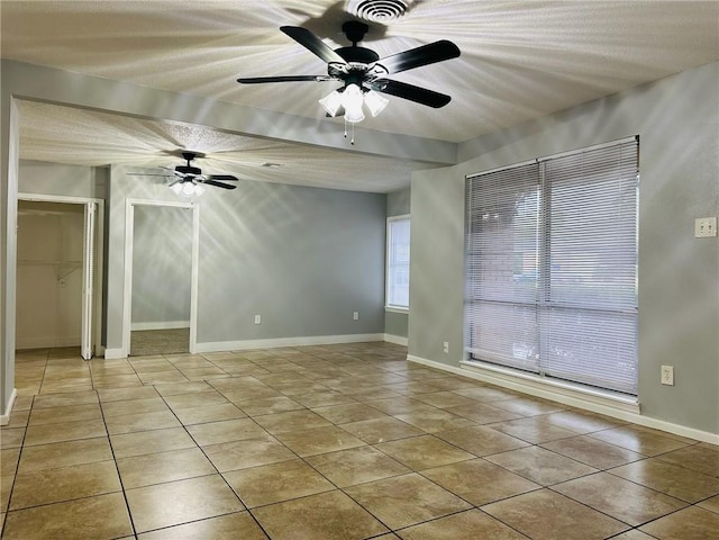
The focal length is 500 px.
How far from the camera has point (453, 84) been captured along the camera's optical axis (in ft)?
12.2

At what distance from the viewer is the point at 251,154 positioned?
567cm

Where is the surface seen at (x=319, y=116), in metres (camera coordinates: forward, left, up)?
(4.55, 0.36, 1.39)

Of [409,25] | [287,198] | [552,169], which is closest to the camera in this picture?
[409,25]

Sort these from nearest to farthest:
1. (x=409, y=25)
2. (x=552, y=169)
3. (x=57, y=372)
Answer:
(x=409, y=25) < (x=552, y=169) < (x=57, y=372)

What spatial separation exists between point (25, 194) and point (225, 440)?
4629mm

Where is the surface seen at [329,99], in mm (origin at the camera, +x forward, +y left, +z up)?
(2984, 177, 1013)

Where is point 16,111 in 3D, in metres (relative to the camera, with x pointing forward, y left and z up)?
(3.65, 2.50, 1.15)

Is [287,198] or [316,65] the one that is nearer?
[316,65]

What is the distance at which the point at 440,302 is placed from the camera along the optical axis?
228 inches

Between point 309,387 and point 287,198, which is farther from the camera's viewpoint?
point 287,198

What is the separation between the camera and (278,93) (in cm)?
394

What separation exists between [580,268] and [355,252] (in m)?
4.45

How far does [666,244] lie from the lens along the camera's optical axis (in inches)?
141

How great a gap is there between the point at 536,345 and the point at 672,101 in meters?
2.24

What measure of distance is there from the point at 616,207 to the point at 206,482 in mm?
3487

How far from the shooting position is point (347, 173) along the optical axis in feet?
22.1

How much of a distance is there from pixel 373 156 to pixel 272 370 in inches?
103

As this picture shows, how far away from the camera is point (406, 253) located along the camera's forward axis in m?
8.08

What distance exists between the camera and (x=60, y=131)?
15.6ft

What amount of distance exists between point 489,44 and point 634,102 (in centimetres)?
149

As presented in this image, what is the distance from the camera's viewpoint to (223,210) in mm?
7117
